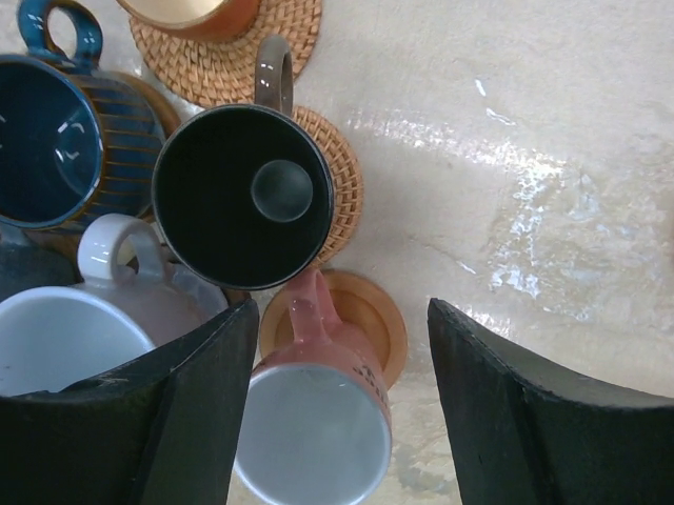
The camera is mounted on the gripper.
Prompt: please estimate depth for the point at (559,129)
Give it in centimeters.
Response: 22.1 cm

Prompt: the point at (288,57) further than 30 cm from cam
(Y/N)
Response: N

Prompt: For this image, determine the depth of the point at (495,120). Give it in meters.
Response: 0.223 m

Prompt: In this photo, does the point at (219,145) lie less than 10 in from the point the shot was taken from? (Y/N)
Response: Y

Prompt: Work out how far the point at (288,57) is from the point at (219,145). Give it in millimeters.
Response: 46 mm

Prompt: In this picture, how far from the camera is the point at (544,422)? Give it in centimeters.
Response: 6.3 cm

